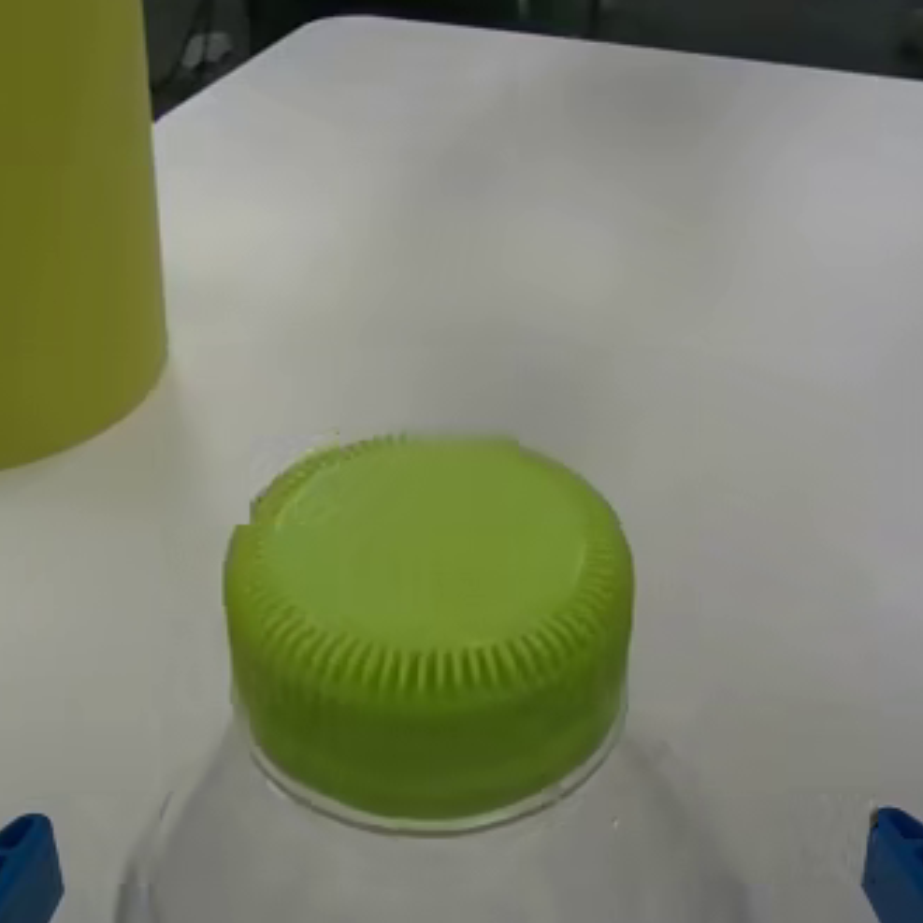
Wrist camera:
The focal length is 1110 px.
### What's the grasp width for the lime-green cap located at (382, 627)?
Around 1.1 inches

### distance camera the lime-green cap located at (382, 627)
Around 3.0 inches

